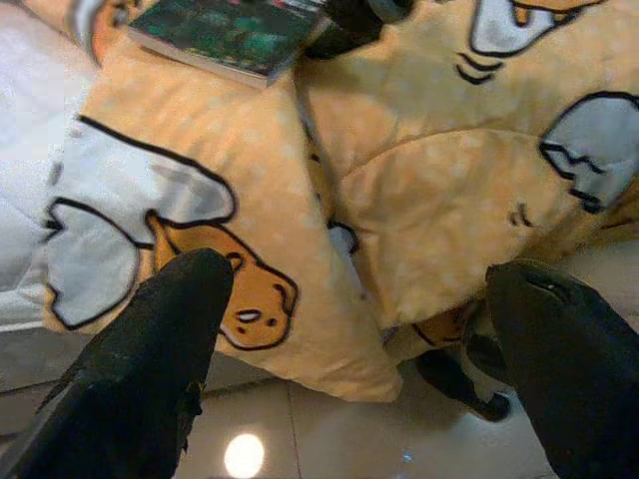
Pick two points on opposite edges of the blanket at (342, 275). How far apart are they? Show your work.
Actual size ≈ 31.7 cm
Edge pixels: (342, 56), (342, 396)
Apparent size = 396 - 56 = 340 px
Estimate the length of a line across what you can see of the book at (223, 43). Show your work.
Actual size ≈ 13.9 cm
Edge pixels: (141, 43), (307, 43)
Apparent size = 307 - 141 = 166 px
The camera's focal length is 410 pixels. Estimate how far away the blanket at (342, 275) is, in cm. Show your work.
Depth = focal length · actual size / apparent size = 410 · 31.7 / 340 = 38.2 cm
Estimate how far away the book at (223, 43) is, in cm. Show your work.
Depth = focal length · actual size / apparent size = 410 · 13.9 / 166 = 34.3 cm
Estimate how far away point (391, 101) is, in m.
0.348
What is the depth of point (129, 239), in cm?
33.4
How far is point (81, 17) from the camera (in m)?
0.387
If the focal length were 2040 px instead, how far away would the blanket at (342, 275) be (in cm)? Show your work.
Depth = focal length · actual size / apparent size = 2040 · 31.7 / 340 = 190.2 cm
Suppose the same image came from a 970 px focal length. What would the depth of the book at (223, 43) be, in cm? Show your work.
Depth = focal length · actual size / apparent size = 970 · 13.9 / 166 = 81.2 cm
